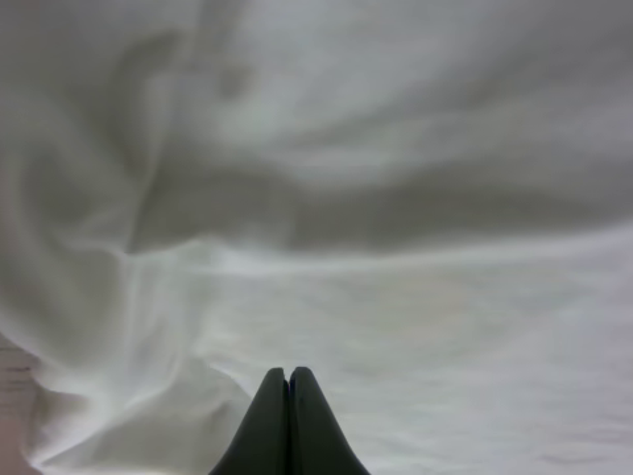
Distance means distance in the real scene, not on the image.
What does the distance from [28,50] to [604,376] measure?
0.211m

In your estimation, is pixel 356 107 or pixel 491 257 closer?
pixel 356 107

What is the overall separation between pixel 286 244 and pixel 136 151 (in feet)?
0.150

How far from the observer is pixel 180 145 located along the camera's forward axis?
4.13 inches

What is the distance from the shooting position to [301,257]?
122mm

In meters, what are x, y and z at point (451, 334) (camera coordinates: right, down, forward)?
(0.045, 0.033, 0.146)

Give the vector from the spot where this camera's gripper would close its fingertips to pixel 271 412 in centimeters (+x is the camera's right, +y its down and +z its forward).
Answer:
(-0.2, -0.4, -2.3)

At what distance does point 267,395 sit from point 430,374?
9.5cm

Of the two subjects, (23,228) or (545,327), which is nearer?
(23,228)

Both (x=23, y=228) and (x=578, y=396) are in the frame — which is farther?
(x=578, y=396)

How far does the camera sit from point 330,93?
0.099m

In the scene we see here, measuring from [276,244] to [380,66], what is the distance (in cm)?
5.2

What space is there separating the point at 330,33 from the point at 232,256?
0.062 m

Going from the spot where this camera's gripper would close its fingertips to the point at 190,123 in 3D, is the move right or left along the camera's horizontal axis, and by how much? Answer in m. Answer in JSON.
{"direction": "left", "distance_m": 0.025}

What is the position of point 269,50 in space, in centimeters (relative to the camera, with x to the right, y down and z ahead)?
(-1.0, -4.0, 9.2)

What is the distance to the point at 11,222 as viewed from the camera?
0.109 metres

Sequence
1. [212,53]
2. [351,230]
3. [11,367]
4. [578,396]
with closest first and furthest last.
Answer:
[212,53], [351,230], [11,367], [578,396]

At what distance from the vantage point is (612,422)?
0.599ft

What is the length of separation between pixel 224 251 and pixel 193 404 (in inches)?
2.97

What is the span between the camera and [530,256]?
0.131 meters

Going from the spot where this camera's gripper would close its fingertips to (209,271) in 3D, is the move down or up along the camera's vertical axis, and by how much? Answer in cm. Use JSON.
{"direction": "up", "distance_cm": 2.4}

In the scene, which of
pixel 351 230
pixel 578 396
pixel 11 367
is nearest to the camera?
pixel 351 230

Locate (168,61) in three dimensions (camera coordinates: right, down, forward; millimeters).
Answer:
(-33, -39, 93)

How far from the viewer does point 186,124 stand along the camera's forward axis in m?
0.102

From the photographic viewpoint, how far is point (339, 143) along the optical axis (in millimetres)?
108

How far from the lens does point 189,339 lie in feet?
0.457

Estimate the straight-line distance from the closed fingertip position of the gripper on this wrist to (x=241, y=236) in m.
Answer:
0.042
